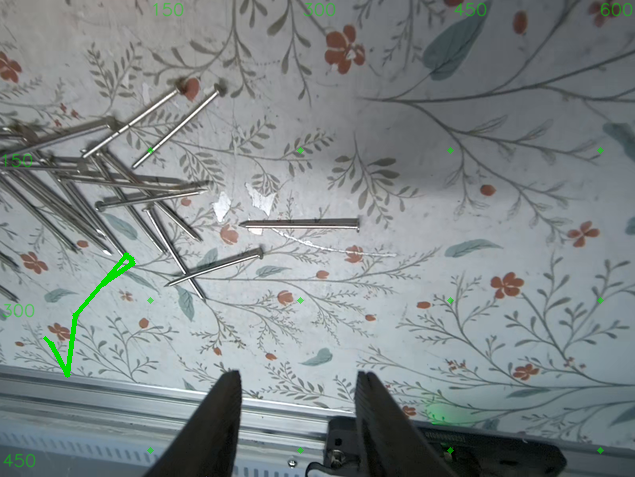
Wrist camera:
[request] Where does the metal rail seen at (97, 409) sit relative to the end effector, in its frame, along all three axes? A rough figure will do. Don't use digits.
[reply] Left two hundred six millimetres / down one hundred seventy-eight millimetres / forward one hundred one millimetres.
